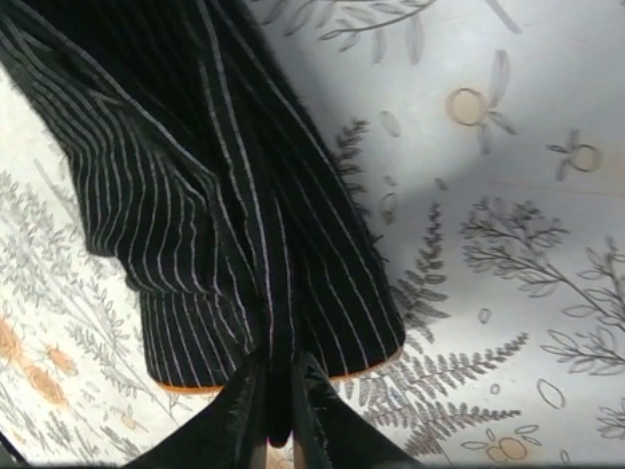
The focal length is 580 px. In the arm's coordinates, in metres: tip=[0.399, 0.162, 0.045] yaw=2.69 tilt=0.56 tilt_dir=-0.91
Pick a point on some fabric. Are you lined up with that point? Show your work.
Fabric: at (130, 48)
Where the gripper would land: (284, 358)
Offset right in the image ≈ -0.073 m
Offset up in the image ≈ 0.060 m
Image right, in the arm's axes = (cos(yaw), sin(yaw)) = (cos(2.69), sin(2.69)) = (-0.900, 0.436)
Image up, in the arm's axes = (-sin(yaw), cos(yaw)) = (-0.436, -0.900)
Move = offset right × image right + offset up × image up = -0.073 × (-0.900, 0.436) + 0.060 × (-0.436, -0.900) = (0.040, -0.086) m
New position = tip + move = (0.399, 0.162) + (0.040, -0.086) = (0.439, 0.076) m
Distance to move = √(0.040² + (-0.086)²) = 0.095 m
Lined up (within 0.02 m)? 0.095 ≥ 0.02, so no
